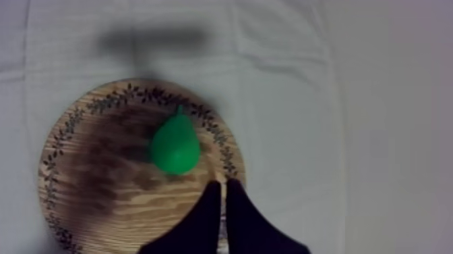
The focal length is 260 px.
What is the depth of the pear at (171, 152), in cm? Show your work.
True size ≈ 6.7 cm
Endpoints: (158, 167), (193, 128)
Size in pixels = √((193 - 158)² + (167 - 128)²) = 52 px
Depth = focal length · true size / size in pixels = 260 · 6.7 / 52 = 33.5 cm
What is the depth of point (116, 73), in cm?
32.9
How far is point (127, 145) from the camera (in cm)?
33.8
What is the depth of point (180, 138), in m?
0.314
